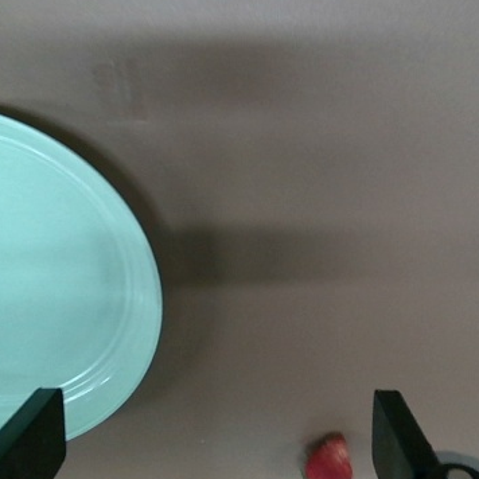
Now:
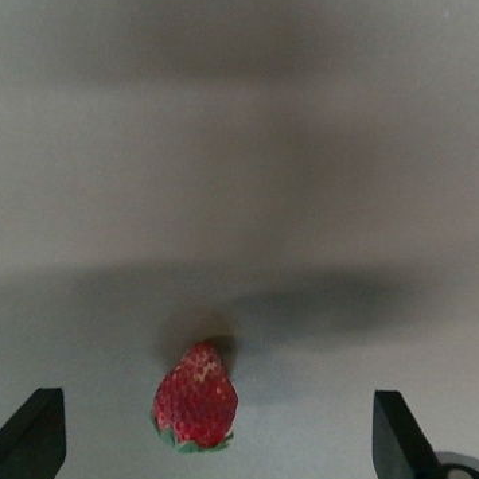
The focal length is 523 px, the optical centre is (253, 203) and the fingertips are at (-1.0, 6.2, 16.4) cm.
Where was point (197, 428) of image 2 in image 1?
out of view
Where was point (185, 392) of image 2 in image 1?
[327, 467]
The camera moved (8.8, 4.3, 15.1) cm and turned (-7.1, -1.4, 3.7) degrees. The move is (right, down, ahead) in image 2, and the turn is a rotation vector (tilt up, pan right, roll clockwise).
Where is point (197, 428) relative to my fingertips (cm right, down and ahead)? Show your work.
Match in image 1: out of view, so can't triangulate
Depth by eye: about 17.3 cm
Right of the camera = (x - centre x) * depth / focal length = (197 - 253) * 17.3 / 523 = -1.9 cm
Down from the camera = (y - centre y) * depth / focal length = (428 - 203) * 17.3 / 523 = 7.4 cm
From the fingertips = (right, down, depth) - fingertips = (-1.9, 7.4, 17.3) - (-1.0, 6.2, 16.4) = (-0.9, 1.2, 0.9) cm
If I closed now, would that point be between the fingertips? maybe
